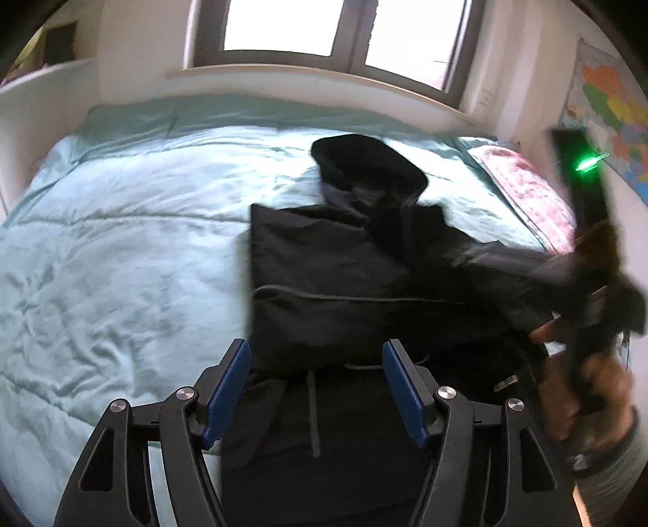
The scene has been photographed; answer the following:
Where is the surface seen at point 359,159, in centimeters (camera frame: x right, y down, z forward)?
(8.7, -25.4, 48.9)

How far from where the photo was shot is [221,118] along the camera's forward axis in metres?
0.636

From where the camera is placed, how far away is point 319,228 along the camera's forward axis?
13.56 inches

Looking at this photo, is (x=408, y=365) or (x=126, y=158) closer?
(x=408, y=365)

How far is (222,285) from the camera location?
0.927 ft

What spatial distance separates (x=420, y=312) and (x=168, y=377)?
0.265m

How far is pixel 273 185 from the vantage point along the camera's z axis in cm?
46.7

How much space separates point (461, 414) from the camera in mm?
61

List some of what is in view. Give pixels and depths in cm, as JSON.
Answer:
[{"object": "pink patterned pillow", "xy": [526, 190], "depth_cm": 63.0}, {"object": "pale turquoise quilted cover", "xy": [133, 259], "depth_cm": 27.3}]

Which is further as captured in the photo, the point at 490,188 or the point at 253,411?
the point at 490,188

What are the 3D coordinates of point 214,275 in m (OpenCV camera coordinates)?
(-0.128, -0.003, 0.289)

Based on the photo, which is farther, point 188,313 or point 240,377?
point 188,313

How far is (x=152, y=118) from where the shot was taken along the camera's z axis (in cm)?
56.5

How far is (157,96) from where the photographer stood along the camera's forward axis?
568 millimetres

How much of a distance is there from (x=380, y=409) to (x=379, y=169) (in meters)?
0.473

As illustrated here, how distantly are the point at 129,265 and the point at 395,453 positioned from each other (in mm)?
372

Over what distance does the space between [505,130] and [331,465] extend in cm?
132.1

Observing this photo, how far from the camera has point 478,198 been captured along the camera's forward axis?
26.46 inches
